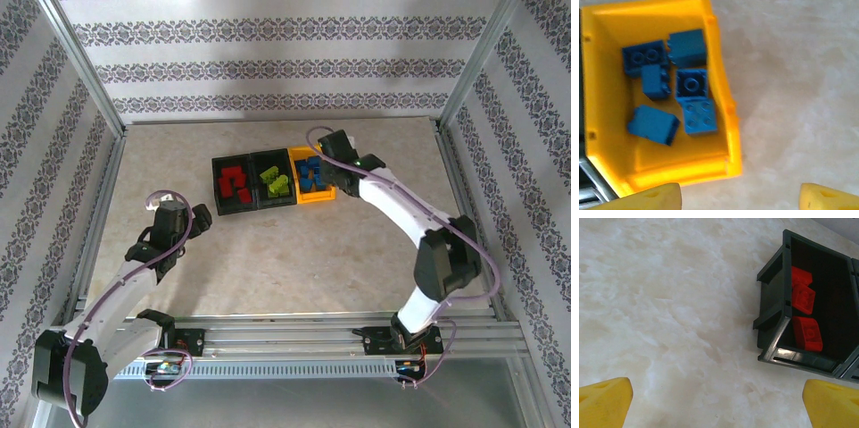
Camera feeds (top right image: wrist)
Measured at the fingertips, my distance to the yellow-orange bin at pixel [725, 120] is 0.105 m.
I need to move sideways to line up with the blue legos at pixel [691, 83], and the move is 0.050 m to the left.
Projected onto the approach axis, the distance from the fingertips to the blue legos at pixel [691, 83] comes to 0.154 m.
